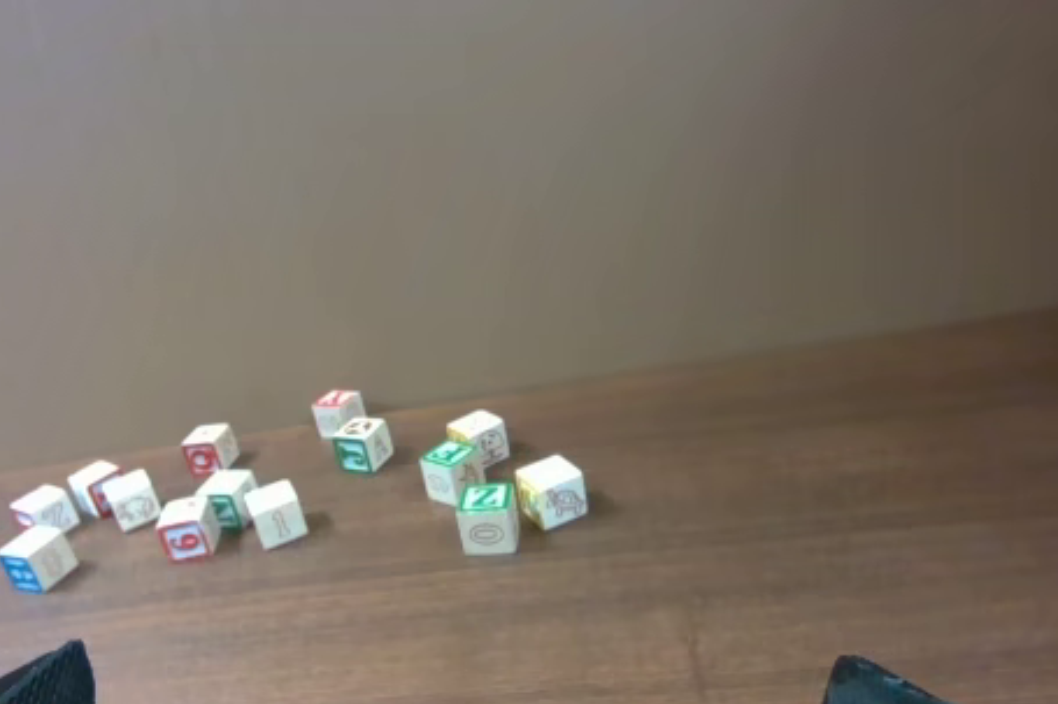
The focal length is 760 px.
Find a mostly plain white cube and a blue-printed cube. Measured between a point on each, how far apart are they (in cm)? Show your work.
Mostly plain white cube: at (275, 512), depth ≈ 47.7 cm
Blue-printed cube: at (36, 558), depth ≈ 48.1 cm
Gap in the image plane ≈ 15.8 cm
Depth gap = 48.1 - 47.7 = 0.4 cm
Distance = √(gap in the image plane² + depth gap²) = √(15.8² + 0.4²) = 15.8 cm
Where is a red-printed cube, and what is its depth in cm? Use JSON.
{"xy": [189, 533], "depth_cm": 48.6}
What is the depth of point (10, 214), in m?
0.585
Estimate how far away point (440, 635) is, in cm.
38.1
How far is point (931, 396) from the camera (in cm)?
49.7
